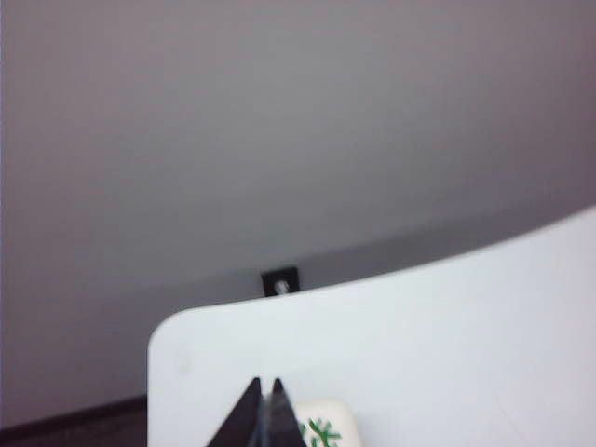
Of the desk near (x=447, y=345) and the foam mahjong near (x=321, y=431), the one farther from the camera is the desk.
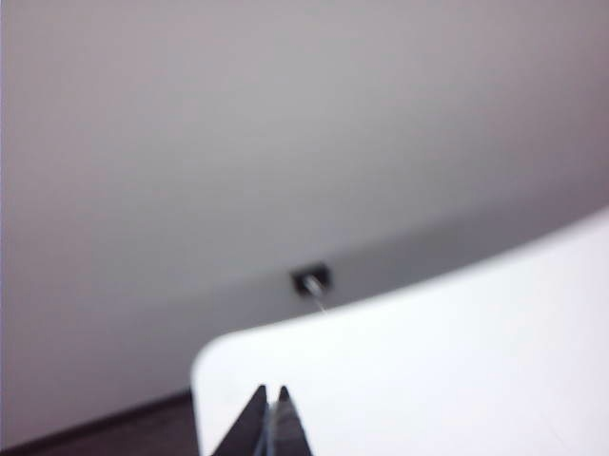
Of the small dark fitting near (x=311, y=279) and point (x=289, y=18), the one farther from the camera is the small dark fitting near (x=311, y=279).
